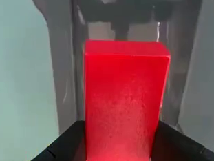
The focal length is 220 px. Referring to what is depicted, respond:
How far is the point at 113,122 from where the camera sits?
9.2 cm

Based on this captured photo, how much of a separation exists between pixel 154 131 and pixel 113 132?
0.057 ft

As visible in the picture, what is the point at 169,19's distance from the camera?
0.722 feet

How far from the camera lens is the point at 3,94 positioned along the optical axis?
0.263 metres

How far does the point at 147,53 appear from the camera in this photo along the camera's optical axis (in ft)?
0.267

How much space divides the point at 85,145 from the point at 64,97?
0.173 m

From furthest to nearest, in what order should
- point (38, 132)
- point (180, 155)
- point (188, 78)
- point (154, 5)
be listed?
point (38, 132) > point (188, 78) > point (154, 5) > point (180, 155)

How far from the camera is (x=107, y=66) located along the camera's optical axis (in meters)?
0.082

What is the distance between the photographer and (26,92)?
10.26 inches

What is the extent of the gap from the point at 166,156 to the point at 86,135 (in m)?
0.034

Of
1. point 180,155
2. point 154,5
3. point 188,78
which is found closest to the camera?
point 180,155

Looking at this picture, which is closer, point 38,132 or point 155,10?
point 155,10

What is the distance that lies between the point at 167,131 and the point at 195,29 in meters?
0.160

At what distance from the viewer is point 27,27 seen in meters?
0.231

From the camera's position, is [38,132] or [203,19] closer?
[203,19]

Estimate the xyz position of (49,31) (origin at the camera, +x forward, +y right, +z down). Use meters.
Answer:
(0.231, -0.058, -0.049)

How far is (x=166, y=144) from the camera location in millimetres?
82

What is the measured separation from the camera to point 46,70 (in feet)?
0.814

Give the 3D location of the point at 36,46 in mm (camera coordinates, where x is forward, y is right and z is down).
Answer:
(238, -74, -35)

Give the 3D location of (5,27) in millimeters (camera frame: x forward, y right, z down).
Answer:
(231, -105, -54)

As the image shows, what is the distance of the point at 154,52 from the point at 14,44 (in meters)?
0.196

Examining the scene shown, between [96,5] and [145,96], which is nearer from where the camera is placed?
[145,96]

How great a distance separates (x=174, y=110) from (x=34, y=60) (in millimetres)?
166
